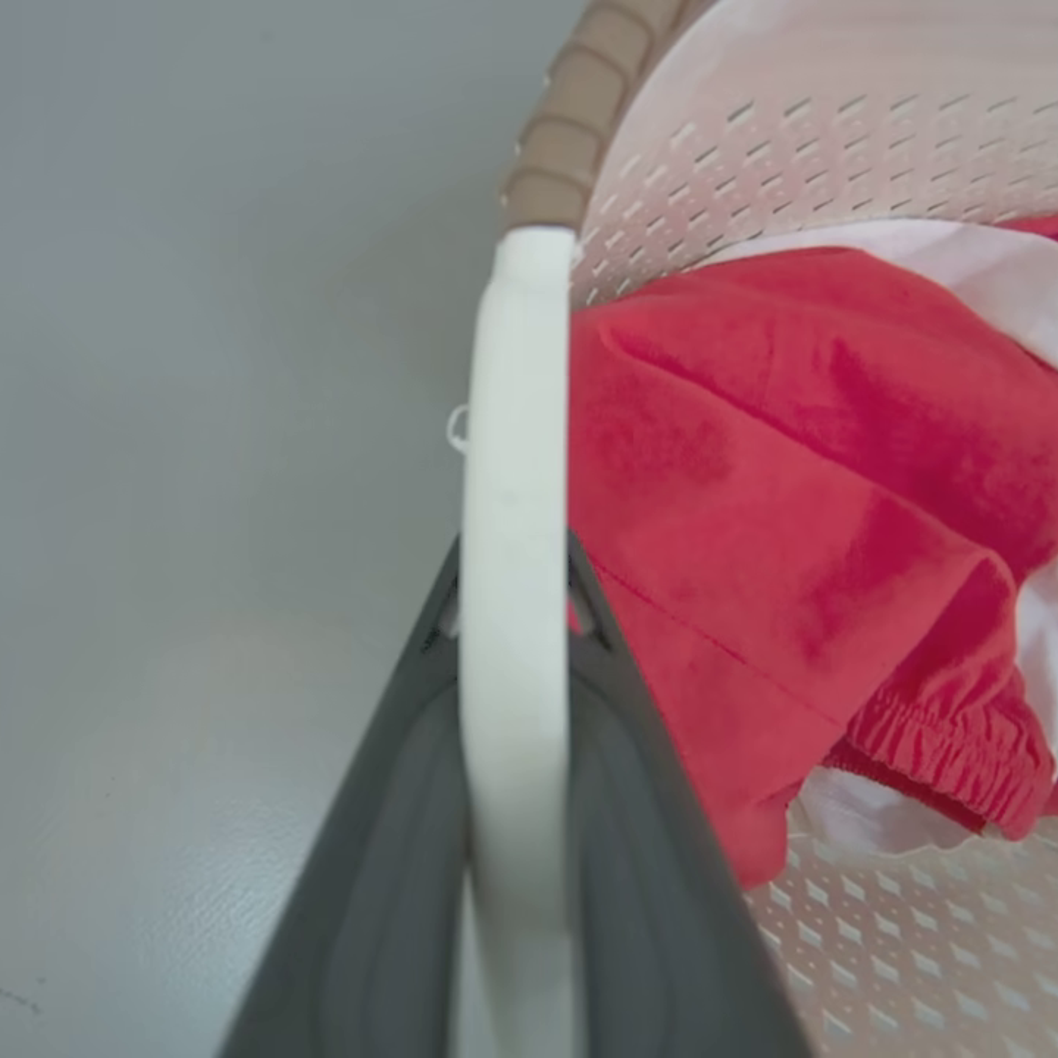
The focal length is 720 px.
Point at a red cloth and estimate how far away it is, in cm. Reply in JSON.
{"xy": [816, 526], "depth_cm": 14.5}
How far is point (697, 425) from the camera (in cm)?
14.5
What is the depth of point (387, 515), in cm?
21.2
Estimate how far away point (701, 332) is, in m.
0.151
